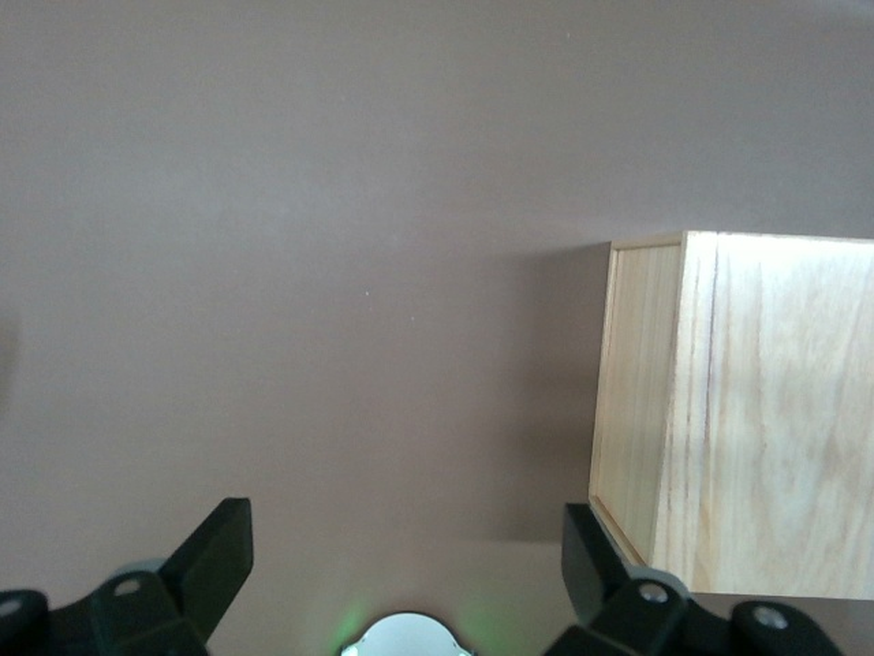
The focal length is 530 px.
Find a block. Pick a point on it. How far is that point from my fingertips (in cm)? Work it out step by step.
Where the fingertips would meet: at (408, 534), depth: about 16.4 cm
Block: at (732, 479), depth: about 49.2 cm
Ahead = object depth - fingertip depth = 49.2 - 16.4 = 32.8 cm
Right of the fingertips: about 28.3 cm
Down from the fingertips: about 7.4 cm
Straight-line distance = sqrt(ahead^2 + right^2 + down^2) = sqrt(32.8^2 + 28.3^2 + 7.4^2) = 43.9 cm
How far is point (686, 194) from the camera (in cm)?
67.1
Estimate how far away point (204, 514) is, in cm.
71.5
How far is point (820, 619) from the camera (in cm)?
73.4
